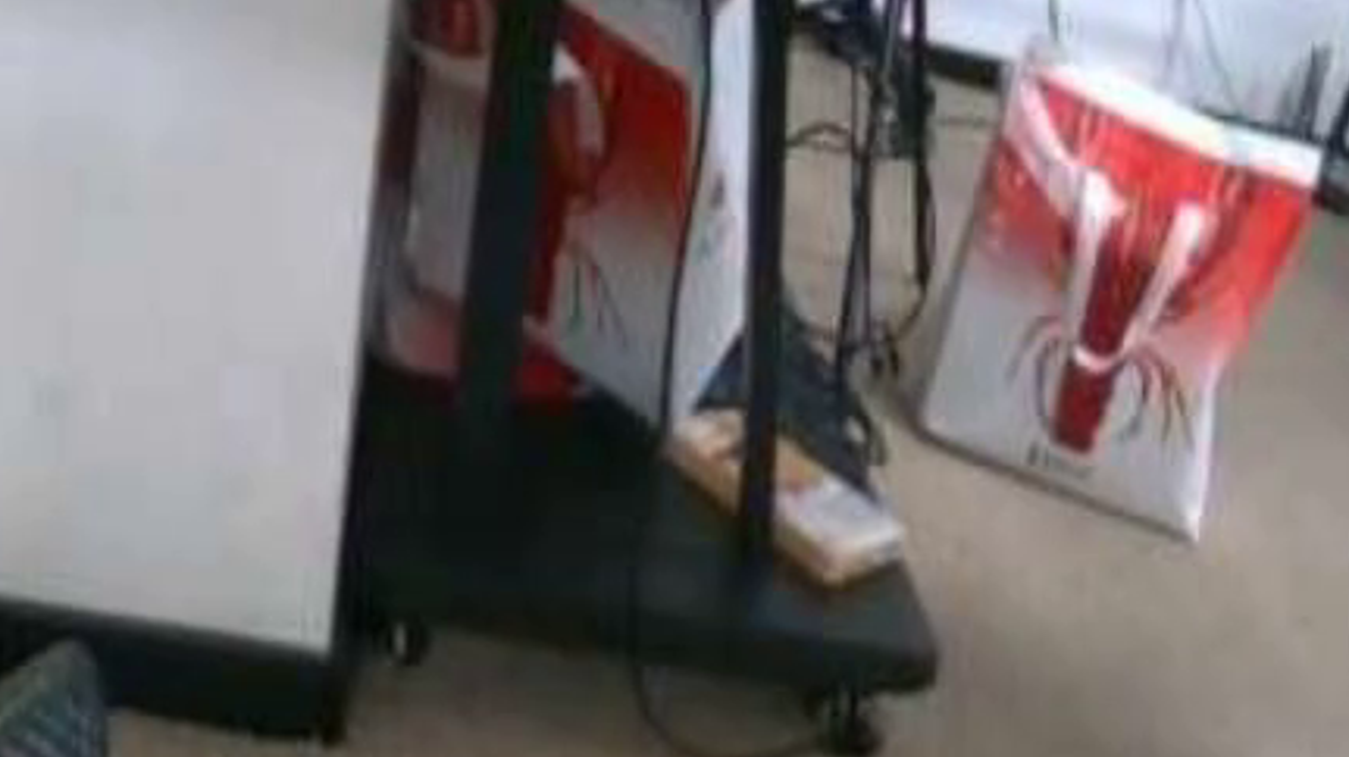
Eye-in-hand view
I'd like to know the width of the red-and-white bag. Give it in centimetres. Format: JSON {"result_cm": 27}
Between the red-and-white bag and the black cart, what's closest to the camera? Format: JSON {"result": "black cart"}
